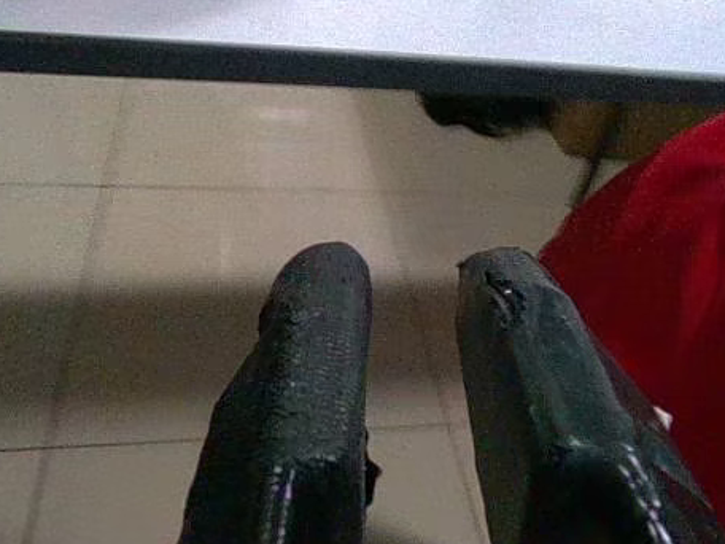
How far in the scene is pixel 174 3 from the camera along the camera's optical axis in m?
0.282

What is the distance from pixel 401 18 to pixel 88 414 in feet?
2.704

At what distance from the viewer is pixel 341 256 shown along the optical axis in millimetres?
91

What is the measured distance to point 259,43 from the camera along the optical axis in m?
0.265

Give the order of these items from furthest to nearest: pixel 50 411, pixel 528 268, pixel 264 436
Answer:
pixel 50 411
pixel 528 268
pixel 264 436

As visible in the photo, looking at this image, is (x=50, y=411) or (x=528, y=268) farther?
(x=50, y=411)

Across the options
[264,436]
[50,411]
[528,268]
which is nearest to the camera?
[264,436]

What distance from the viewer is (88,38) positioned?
0.250 m

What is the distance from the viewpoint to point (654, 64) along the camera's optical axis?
311mm

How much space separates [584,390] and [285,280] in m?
0.042

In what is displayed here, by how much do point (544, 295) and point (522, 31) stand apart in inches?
10.93

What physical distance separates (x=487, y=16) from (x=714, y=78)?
0.116 meters

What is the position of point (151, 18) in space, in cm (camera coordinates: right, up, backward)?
(-9.0, 10.8, -26.9)

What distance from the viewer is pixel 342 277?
8.5 centimetres

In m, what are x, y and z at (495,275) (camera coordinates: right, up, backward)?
(0.017, -0.001, -0.082)

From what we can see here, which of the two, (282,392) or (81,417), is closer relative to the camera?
(282,392)

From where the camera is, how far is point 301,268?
0.293 feet

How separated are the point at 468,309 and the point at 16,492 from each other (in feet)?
3.132

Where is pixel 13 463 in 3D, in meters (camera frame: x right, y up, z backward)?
(-0.472, -0.259, -0.889)

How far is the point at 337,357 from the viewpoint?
7.0 centimetres

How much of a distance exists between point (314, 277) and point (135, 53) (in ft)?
0.687

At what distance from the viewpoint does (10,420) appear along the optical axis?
3.023 feet
